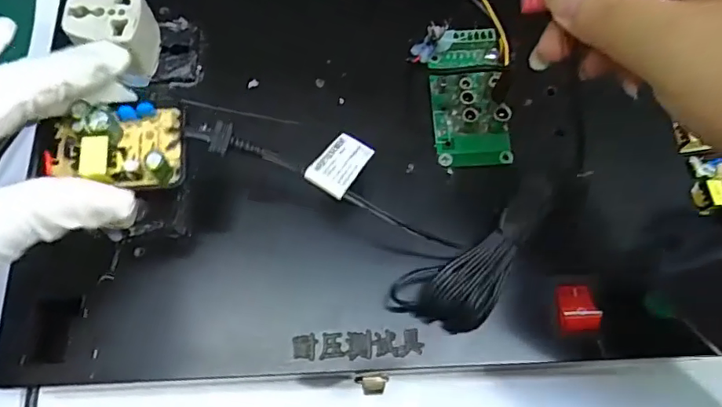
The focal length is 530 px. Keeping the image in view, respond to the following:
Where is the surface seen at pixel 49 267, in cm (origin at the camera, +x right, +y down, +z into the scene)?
(-14.9, 3.0, 25.2)

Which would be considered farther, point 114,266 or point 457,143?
point 457,143

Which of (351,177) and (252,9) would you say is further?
(252,9)

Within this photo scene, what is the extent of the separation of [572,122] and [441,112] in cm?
7.4

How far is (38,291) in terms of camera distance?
9.80 inches

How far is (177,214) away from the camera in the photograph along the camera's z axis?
26.3 cm

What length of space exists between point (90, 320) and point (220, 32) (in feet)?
0.565

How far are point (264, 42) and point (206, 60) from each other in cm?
3.6

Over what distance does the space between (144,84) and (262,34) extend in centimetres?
7.4

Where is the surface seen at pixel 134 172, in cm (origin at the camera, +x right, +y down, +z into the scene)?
(-9.1, -1.2, 21.3)

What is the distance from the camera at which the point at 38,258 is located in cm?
25.2

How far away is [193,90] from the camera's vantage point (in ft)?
0.956

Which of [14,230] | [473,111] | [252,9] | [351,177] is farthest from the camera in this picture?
[252,9]

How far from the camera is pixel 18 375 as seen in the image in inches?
9.40

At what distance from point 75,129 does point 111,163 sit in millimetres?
21

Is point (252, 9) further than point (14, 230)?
Yes

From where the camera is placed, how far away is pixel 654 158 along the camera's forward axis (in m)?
0.280

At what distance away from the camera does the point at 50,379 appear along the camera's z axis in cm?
24.1

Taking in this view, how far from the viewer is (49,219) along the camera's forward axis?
0.654 ft

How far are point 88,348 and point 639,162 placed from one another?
290 millimetres

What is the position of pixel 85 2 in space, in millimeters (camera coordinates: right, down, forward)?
(-139, -101, 267)

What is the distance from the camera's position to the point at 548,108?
296mm

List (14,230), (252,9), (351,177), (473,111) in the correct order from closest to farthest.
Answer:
(14,230) < (351,177) < (473,111) < (252,9)
